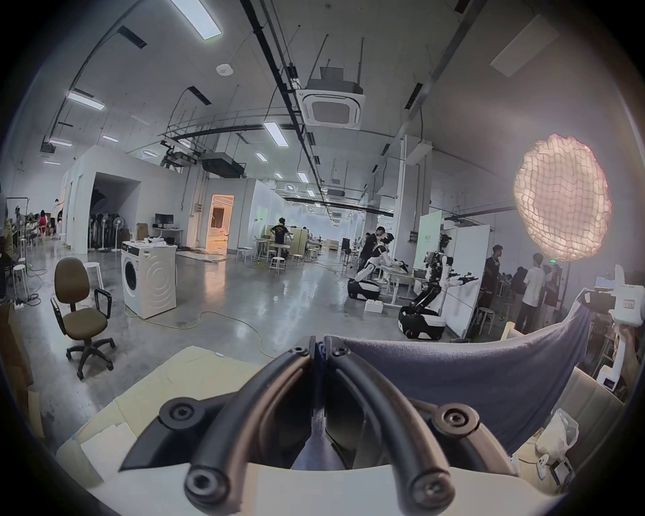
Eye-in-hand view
Operator: What's the 3D distance the spot at (384, 309) to the spot at (169, 152)?
Robot: Close to 7.98 metres.
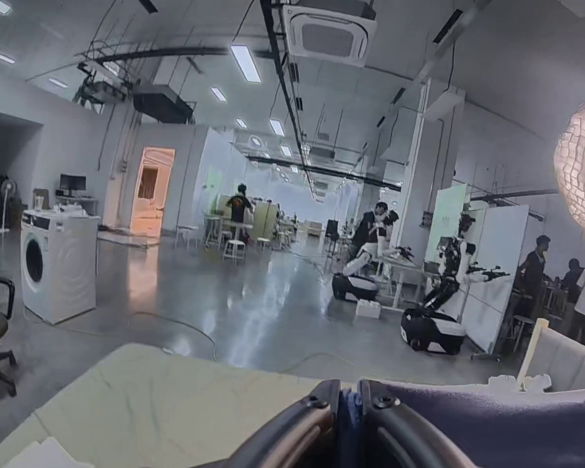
Operator: What's the 3D distance the spot at (371, 81) to the spot at (317, 82)?
Robot: Close to 1.51 metres.
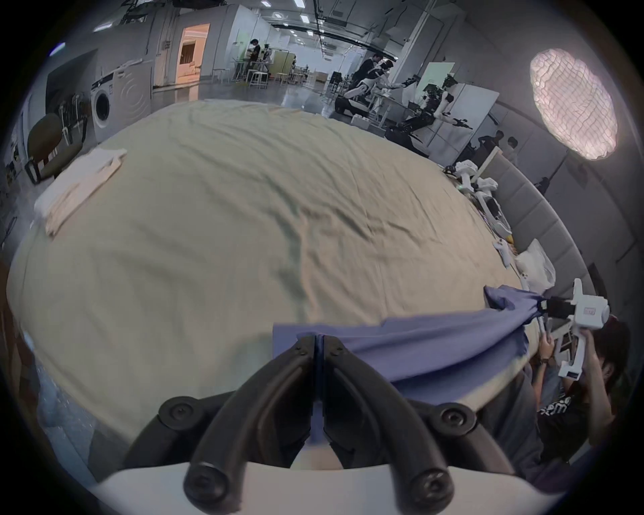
Operator: What's the 3D distance the spot at (163, 196) to the spot at (205, 259)?
Robot: Close to 0.16 metres.
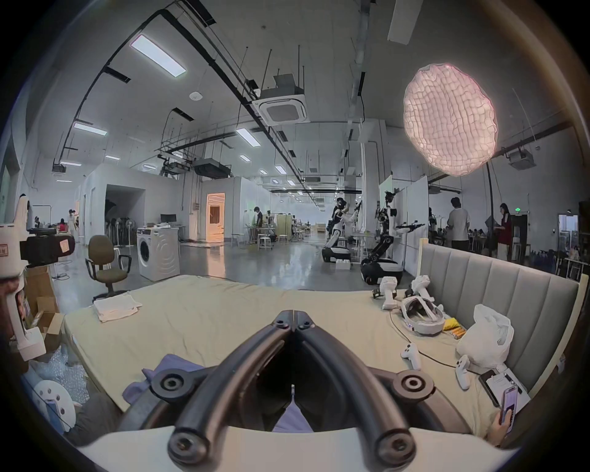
Operator: What's the 3D distance the spot at (296, 96) to the spot at (190, 130)?
Robot: Close to 6.09 metres.
